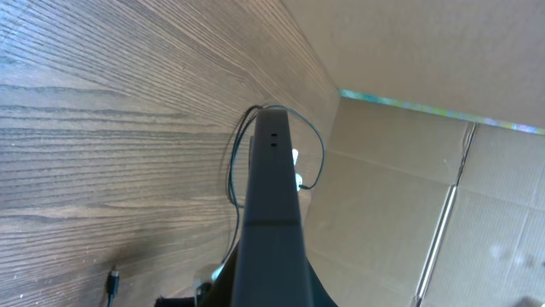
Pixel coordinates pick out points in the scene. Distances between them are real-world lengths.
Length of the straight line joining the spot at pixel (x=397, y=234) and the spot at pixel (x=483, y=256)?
Just about 0.244 m.
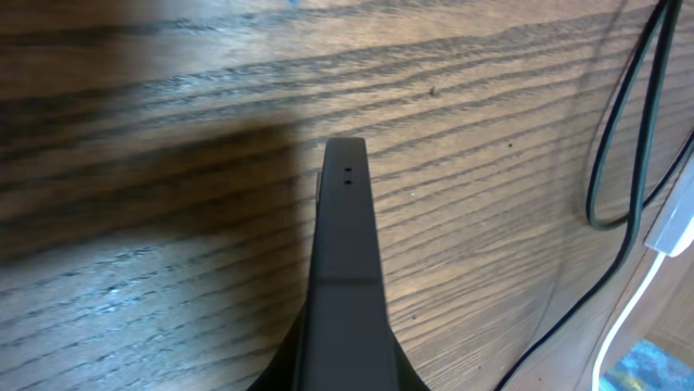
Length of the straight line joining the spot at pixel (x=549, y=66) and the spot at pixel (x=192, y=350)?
Just about 0.170 m.
